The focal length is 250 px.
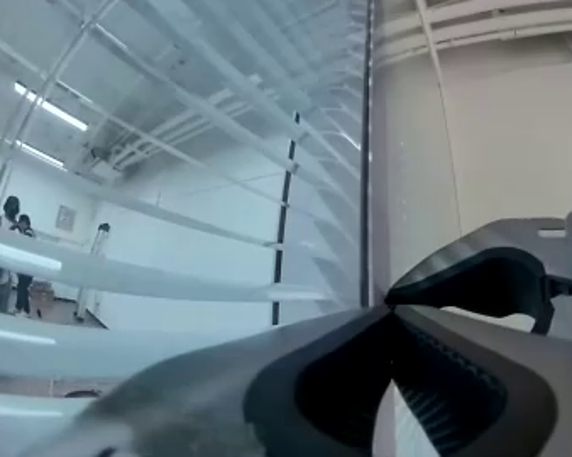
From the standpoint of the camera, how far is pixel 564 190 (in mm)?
858

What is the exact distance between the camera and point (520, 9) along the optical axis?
0.769 m

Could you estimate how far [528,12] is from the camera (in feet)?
2.415

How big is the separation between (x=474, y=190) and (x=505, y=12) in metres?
1.285

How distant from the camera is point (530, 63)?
102.3cm

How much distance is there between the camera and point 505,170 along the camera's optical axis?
1.110 meters

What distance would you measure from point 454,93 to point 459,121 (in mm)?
271

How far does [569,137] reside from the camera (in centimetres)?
83.9

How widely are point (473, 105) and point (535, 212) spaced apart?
89.0 centimetres

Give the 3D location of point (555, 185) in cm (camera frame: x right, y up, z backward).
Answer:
(148.8, 16.7, -89.5)

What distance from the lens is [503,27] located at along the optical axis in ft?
2.978

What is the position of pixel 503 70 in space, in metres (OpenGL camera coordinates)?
(1.547, 1.152, -1.168)

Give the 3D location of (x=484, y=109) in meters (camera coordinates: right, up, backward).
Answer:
(1.320, 0.792, -1.240)

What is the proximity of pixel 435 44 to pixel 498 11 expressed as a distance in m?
0.515

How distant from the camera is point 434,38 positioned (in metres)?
1.205

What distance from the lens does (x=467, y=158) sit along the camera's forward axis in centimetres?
127.9
